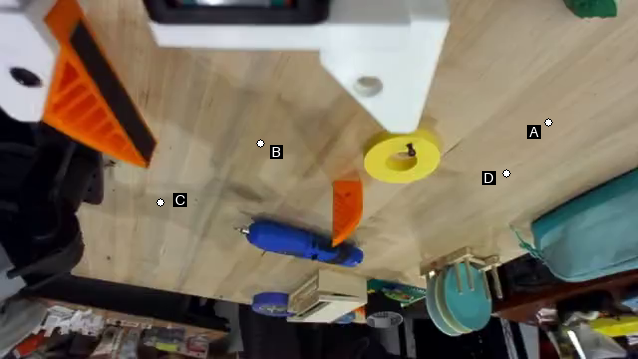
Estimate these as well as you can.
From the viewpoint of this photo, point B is 43.5 centimeters away.
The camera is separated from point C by 55.0 centimeters.
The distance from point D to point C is 49.2 centimeters.
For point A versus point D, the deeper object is point D.
